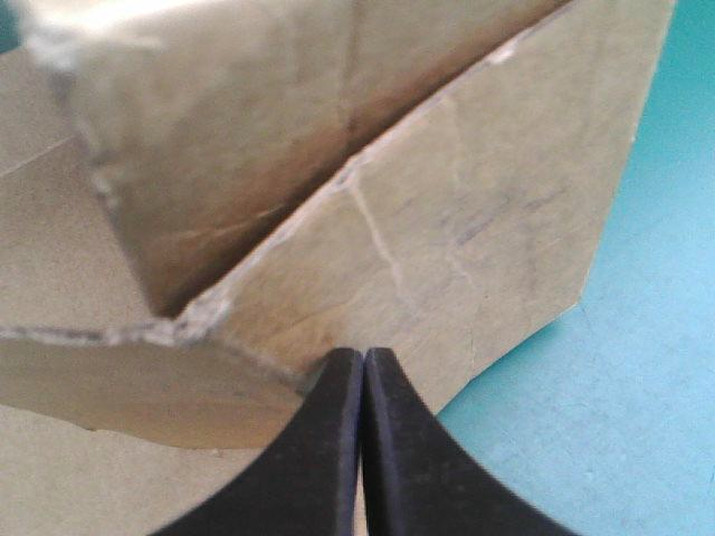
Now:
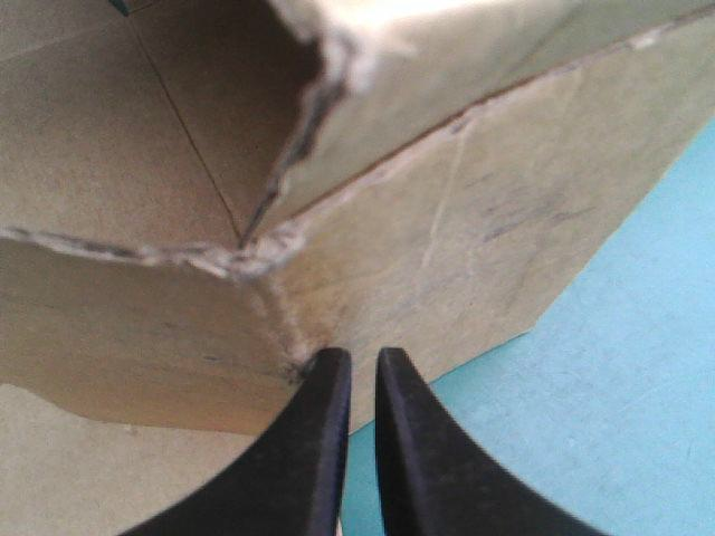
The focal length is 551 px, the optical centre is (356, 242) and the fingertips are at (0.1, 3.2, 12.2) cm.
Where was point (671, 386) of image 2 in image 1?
[692, 411]
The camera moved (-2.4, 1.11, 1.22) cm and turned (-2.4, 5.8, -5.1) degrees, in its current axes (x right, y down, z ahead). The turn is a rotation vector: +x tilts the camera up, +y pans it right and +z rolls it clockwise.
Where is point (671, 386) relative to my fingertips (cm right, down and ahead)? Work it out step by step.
Same point in image 1: (692, 411)
Lens distortion: small
Corrected for the turn = (692, 411) rotated by (2.4, -5.8, 5.1) degrees = (602, 403)
Disparity in x = 602 - 671 = -69 px
Pixels from centre = 602 - 356 = 246 px
Depth = (focal length * move right - pixels from centre * move ahead) / disparity = (551 * (-2.4) - 246 * 1.22) / (-69) = (-1322.4 - 300.12) / (-69) = -1622.52 / (-69) = 23.5 cm
Right of the camera = (x - centre x) * depth / focal length = (671 - 356) * 23.5 / 551 = 13.4 cm
Down from the camera = (y - centre y) * depth / focal length = (386 - 242) * 23.5 / 551 = 6.1 cm
Offset = (right, down, depth) - fingertips = (13.4, 6.1, 23.5) - (0.1, 3.2, 12.2) = (13.3, 2.9, 11.3) cm
Would the fingertips close on that exact spot? no
